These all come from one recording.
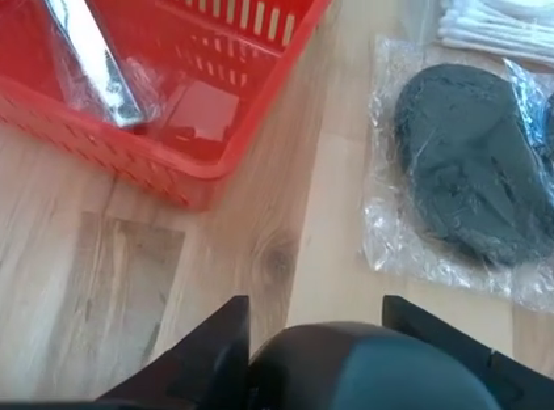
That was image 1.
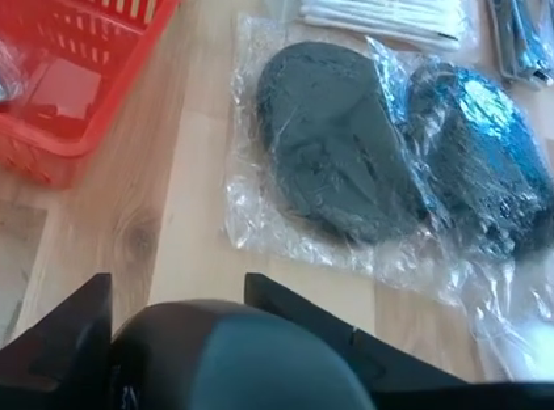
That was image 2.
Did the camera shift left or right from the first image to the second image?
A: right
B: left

A: right

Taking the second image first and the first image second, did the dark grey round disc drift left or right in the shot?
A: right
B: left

A: right

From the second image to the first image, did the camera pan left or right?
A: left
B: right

A: left

